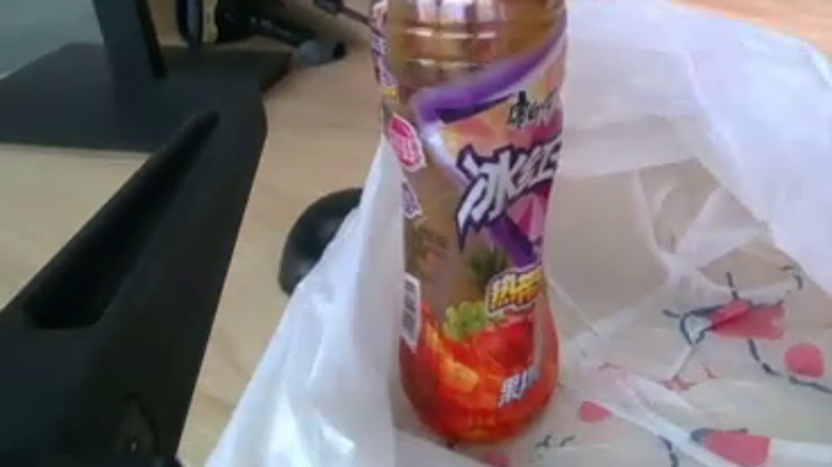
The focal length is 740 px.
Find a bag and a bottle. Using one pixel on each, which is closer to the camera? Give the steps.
Bag: pixel (751, 397), depth ≈ 31.3 cm
Bottle: pixel (470, 21), depth ≈ 22.1 cm
Compare the depths: 22.1 < 31.3
Answer: bottle
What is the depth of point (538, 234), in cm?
26.6
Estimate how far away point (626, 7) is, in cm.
35.0
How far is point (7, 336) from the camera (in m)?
0.073
